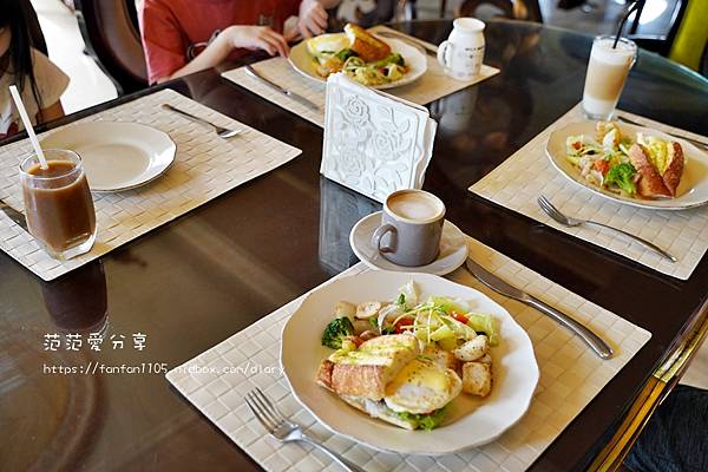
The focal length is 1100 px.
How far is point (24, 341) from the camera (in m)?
1.17
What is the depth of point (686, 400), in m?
1.44
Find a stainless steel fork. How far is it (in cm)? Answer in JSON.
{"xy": [578, 222], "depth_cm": 137.4}
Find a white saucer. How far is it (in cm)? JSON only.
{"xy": [117, 152], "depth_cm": 145.0}
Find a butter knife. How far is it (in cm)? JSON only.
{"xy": [539, 307], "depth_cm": 123.6}
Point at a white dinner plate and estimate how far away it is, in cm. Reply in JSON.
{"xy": [463, 410], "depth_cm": 109.3}
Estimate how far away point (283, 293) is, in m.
1.25
